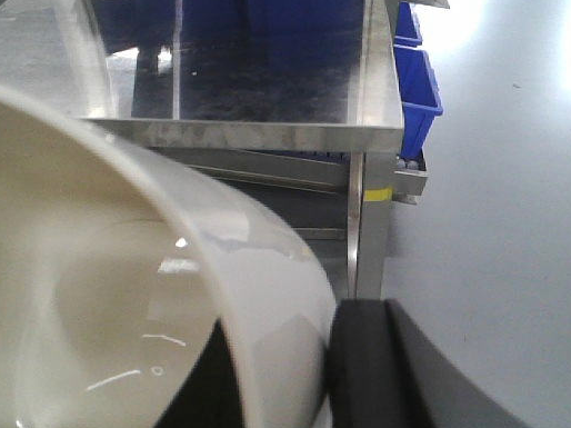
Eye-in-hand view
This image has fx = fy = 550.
Which is the more distant of the white bin at x=86, y=309 and pixel x=273, y=309? white bin at x=86, y=309
Determine whether pixel x=112, y=417 or pixel x=299, y=80 is closer to the camera. pixel x=112, y=417
At what distance from the camera does pixel x=494, y=171 appear (centimeters)? 164.5
Which is further off, pixel x=87, y=146 or pixel x=94, y=396? pixel x=94, y=396
Depth estimate for pixel x=420, y=239, please. [centimeters] 146.4
Measure the straight-line distance from the white bin at x=86, y=309 to pixel x=273, y=309. [centimeters] 9.5
